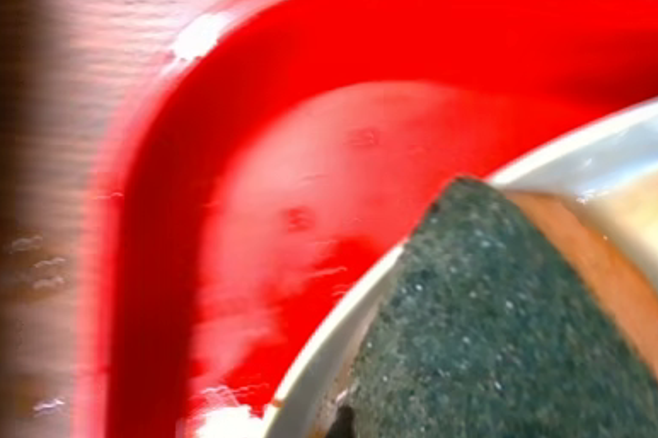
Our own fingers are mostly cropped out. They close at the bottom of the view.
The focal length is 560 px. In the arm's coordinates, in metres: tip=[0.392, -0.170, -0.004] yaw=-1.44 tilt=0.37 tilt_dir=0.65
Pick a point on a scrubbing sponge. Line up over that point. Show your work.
Scrubbing sponge: pixel (505, 379)
Spot straight below the gripper: (406, 398)
Gap right in the image ≈ 0.019 m
Gap up in the image ≈ 0.016 m
Image right, in the arm's axes = (cos(yaw), sin(yaw)) = (cos(-1.44), sin(-1.44)) = (0.130, -0.991)
Image up, in the arm's axes = (-sin(yaw), cos(yaw)) = (0.991, 0.130)
Move = gap right · image right + gap up · image up = 0.019 · (0.130, -0.991) + 0.016 · (0.991, 0.130) = (0.018, -0.017) m
New position = tip + move = (0.392, -0.170) + (0.018, -0.017) = (0.410, -0.187) m
Distance to move = √(0.018² + (-0.017)²) = 0.025 m
Lined up before moving (within 0.02 m)? 0.025 ≥ 0.02, so no
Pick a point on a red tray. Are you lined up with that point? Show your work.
Red tray: pixel (384, 72)
Spot straight below the gripper: (406, 398)
Gap right in the image ≈ -0.003 m
Gap up in the image ≈ 0.061 m
Image right, in the arm's axes = (cos(yaw), sin(yaw)) = (cos(-1.44), sin(-1.44)) = (0.130, -0.991)
Image up, in the arm's axes = (-sin(yaw), cos(yaw)) = (0.991, 0.130)
Move = gap right · image right + gap up · image up = -0.003 · (0.130, -0.991) + 0.061 · (0.991, 0.130) = (0.060, 0.011) m
New position = tip + move = (0.392, -0.170) + (0.060, 0.011) = (0.452, -0.159) m
Distance to move = √(0.060² + 0.011²) = 0.061 m
Lined up (within 0.02 m)? 0.061 ≥ 0.02, so no
